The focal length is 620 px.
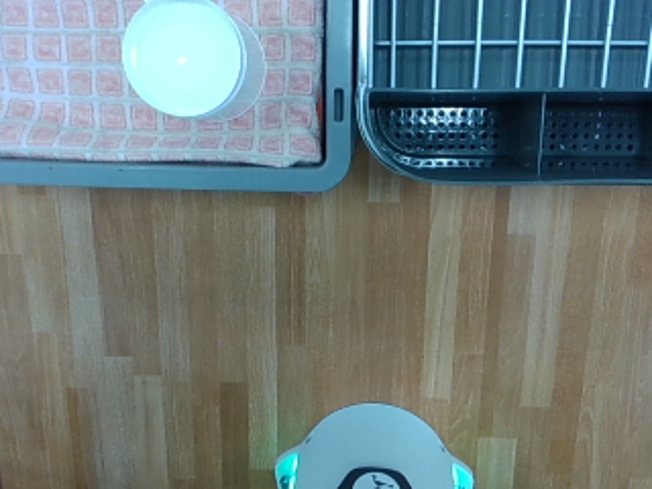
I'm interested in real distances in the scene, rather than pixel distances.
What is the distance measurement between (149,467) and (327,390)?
0.196 metres

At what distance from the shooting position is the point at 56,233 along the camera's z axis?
1.825 ft

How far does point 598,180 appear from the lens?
0.374 m

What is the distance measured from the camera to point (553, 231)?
1.730ft

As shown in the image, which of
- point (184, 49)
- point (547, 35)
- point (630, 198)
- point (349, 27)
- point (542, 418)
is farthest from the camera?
point (542, 418)

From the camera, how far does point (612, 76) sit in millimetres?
453

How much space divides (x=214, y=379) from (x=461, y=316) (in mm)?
235

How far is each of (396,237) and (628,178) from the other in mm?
200

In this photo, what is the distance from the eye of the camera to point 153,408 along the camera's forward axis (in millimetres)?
597

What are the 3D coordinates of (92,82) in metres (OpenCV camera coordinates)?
(-0.165, -0.109, 0.424)

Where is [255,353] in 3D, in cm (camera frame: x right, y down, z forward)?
(-7.5, 10.2, 57.5)

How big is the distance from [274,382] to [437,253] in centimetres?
19.3

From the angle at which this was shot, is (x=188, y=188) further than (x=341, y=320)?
No

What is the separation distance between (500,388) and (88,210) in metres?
0.399

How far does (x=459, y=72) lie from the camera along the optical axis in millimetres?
464

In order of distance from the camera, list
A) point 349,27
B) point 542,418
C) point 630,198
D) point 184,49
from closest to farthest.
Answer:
point 184,49 → point 349,27 → point 630,198 → point 542,418

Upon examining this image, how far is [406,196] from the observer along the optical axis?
0.528 metres

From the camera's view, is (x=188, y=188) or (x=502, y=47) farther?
(x=502, y=47)

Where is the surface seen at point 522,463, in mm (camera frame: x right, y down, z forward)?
(173, 205, 584)

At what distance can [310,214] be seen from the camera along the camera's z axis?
53.7 centimetres

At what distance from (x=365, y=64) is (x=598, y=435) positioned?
40.6cm

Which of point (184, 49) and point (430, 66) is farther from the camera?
point (430, 66)

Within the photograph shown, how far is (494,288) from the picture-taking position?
0.543 metres
